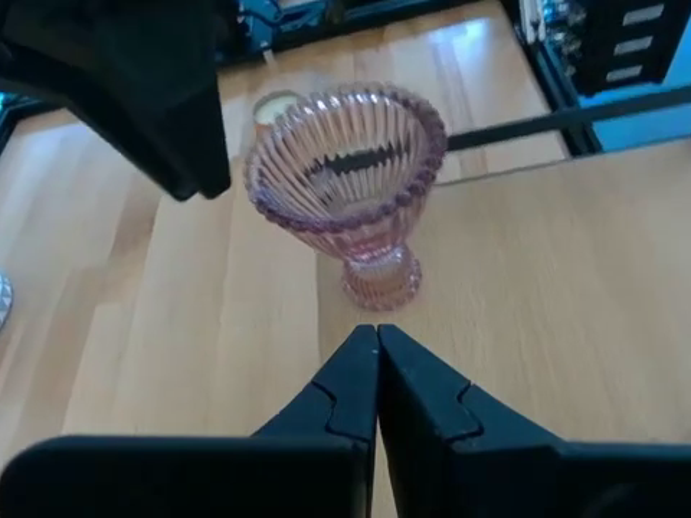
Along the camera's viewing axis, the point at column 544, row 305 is 20.5 cm out.
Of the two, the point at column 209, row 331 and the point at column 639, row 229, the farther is the point at column 209, row 331.
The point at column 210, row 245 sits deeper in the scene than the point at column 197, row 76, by 31.9 cm.
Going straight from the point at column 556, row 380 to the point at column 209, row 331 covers 30.5 cm.
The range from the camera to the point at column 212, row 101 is 15.6 cm.
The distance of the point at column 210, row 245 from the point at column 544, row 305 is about 34.8 cm.
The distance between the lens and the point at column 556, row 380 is 18.7 cm.
